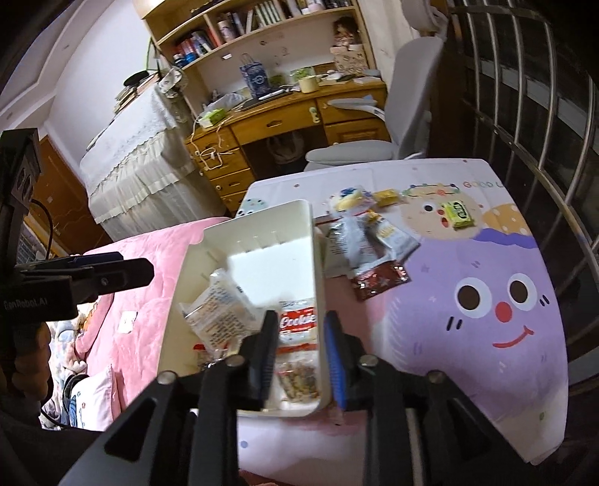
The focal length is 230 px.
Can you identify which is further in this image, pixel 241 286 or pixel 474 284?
pixel 241 286

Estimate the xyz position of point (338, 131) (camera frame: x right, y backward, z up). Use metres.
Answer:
(0.195, -1.049, 0.653)

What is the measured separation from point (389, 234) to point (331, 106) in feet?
2.968

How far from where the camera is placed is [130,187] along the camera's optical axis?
1.331 meters

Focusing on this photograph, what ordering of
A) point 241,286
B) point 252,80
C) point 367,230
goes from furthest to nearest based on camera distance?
point 252,80 → point 241,286 → point 367,230

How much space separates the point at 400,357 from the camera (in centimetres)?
26.0

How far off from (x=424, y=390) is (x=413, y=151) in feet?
2.316

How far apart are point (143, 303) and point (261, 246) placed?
593 mm

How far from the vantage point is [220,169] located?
132.2 centimetres

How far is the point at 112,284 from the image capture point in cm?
10.1

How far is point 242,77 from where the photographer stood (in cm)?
122.0

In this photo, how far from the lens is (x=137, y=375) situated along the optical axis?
507mm

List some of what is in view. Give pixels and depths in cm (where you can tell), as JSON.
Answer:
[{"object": "cartoon tablecloth", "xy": [487, 299], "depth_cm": 25.4}, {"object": "clear printed bag", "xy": [219, 318]}, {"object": "round blue-white snack", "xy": [350, 198], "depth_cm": 40.2}, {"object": "white bin", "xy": [311, 247]}, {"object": "green pack", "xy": [458, 214], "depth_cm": 33.6}, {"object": "red Cookie pack", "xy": [298, 325], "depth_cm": 32.0}]

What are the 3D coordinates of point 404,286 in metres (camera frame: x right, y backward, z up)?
(0.155, -0.318, -0.043)

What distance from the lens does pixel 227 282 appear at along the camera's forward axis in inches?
12.16

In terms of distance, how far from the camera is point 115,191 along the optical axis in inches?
54.41

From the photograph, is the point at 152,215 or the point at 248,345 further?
the point at 152,215

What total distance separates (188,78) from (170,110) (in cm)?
24.9
